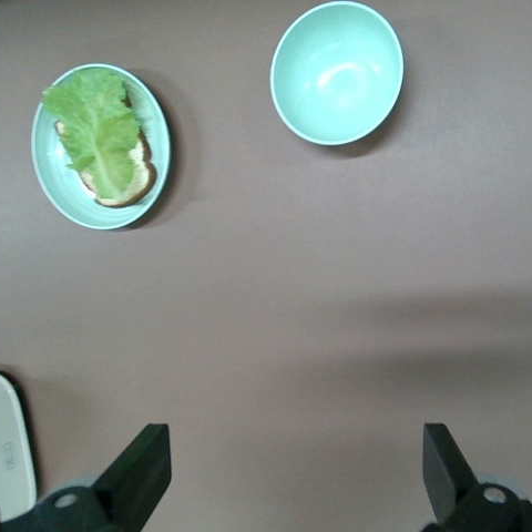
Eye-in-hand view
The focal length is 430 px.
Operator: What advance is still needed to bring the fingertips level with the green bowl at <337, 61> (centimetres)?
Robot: Around 31.3 cm forward.
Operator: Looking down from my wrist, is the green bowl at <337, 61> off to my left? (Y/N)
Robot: N
